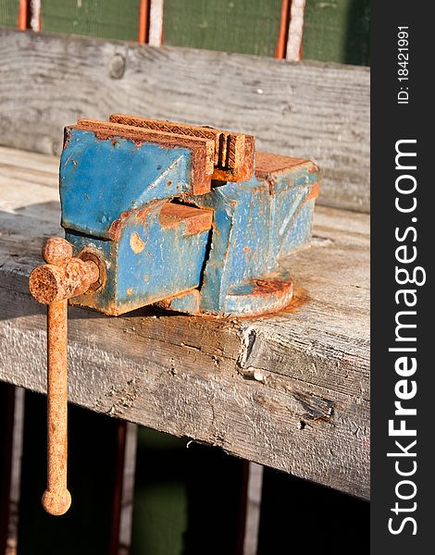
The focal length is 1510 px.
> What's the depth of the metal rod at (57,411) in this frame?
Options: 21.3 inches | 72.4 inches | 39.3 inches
39.3 inches
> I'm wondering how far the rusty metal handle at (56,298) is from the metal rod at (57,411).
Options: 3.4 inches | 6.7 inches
3.4 inches
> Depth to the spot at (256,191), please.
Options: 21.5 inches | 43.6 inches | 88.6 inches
43.6 inches
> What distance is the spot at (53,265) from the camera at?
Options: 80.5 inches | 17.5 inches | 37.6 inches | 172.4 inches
37.6 inches
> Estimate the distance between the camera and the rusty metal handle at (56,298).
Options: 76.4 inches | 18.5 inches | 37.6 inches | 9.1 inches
37.6 inches
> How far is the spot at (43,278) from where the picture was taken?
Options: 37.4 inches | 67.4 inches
37.4 inches
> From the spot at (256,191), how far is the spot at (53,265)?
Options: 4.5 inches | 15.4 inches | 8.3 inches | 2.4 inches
8.3 inches
